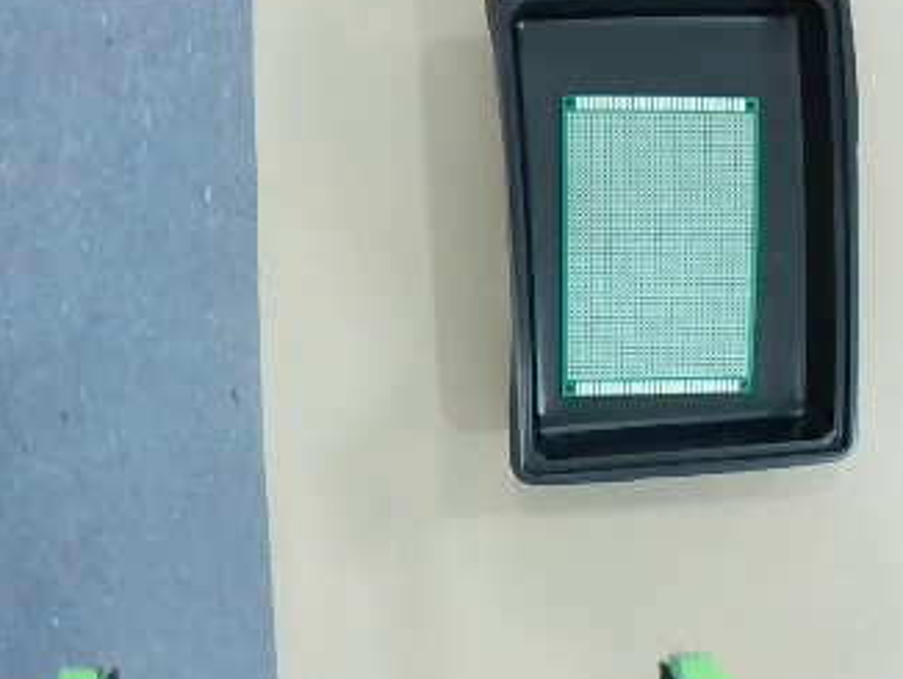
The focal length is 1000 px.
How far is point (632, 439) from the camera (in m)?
0.391
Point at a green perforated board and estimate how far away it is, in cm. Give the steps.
Pixel: (657, 167)
Edges: (662, 98), (662, 394)
Span in pixels = 394 - 98 = 296 px
True span ~ 11.9 cm
Depth = focal length * true span / span in pixels = 1000 * 11.9 / 296 = 40.2 cm
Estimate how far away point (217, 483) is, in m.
1.350
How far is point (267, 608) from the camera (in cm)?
139.0
